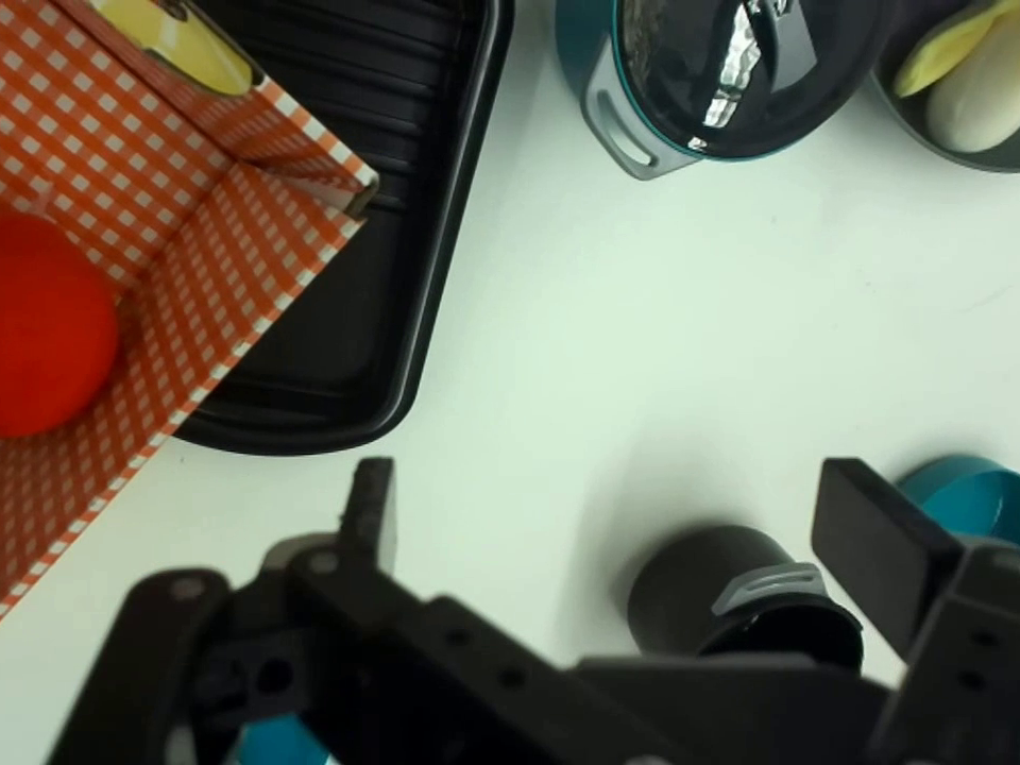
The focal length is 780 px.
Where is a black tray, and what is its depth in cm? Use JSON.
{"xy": [388, 65], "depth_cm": 34.6}
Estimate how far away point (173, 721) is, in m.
0.085
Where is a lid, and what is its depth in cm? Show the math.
Pixel: (742, 67)
Edges: (624, 79), (863, 79)
Span in the image = 863 - 624 = 239 px
Real span ≈ 9.8 cm
Distance from the camera = focal length * real span / span in the image = 780 * 9.8 / 239 = 32.0 cm
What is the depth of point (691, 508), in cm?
49.9
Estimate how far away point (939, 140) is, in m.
0.391
